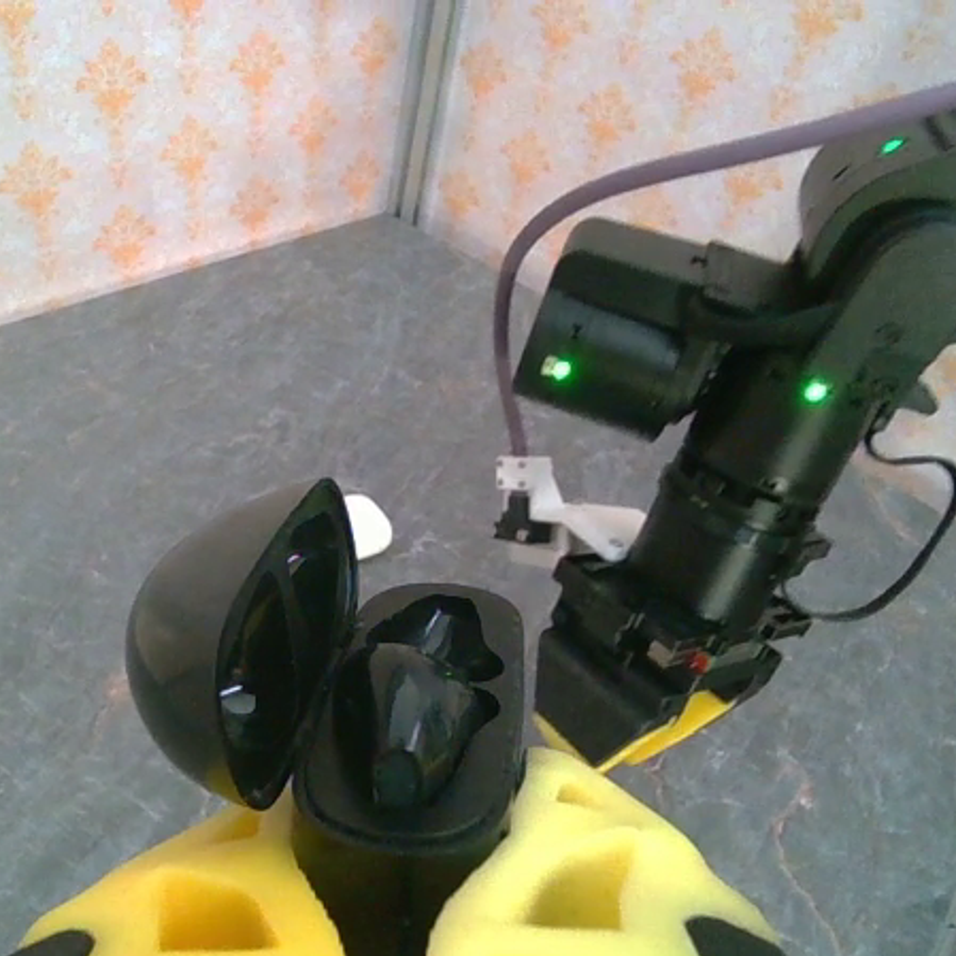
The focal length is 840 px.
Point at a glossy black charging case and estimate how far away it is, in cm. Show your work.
Position in the image: (384, 707)
Opposite edges: (209, 526), (486, 855)
Size in the image = sqrt((486 - 209)**2 + (855 - 526)**2) = 430 px
True size ~ 4.0 cm
Distance from the camera = focal length * true size / size in the image = 840 * 4.0 / 430 = 7.8 cm
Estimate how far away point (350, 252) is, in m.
0.825
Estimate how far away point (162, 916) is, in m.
0.067
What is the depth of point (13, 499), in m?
0.513
